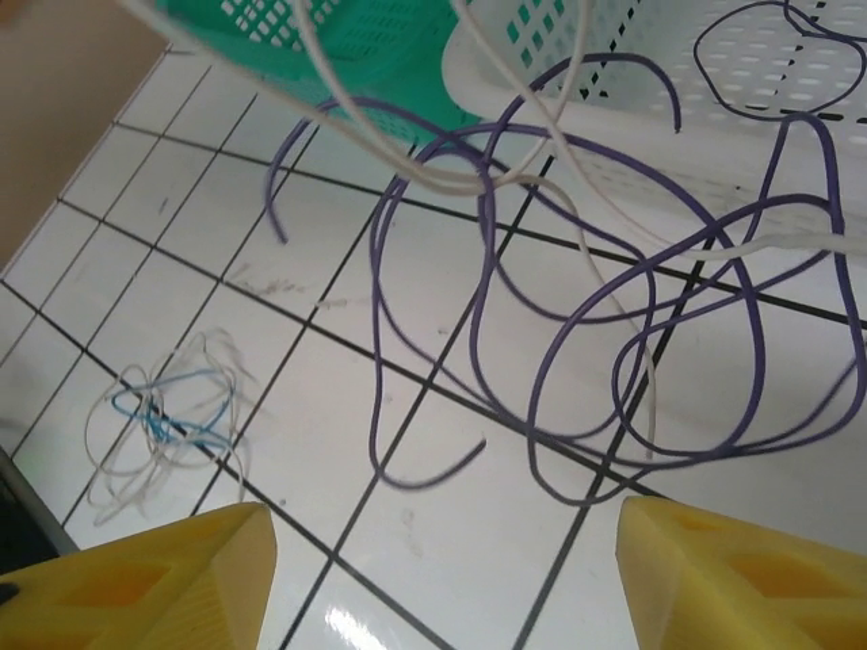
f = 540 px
Answer right or left: which side of the gripper is the teal basket @ <396, 71> on in the image? Left.
Is the white basket @ <760, 61> within 15 centimetres of the gripper fingertips along a straight line? (Y/N) N.
robot gripper, avoid the teal basket @ <396, 71>: which vertical image direction? Down.
In the direction the gripper is pointing, would moving 50 centimetres take the fingertips beyond the teal basket @ <396, 71>? (Y/N) Y.
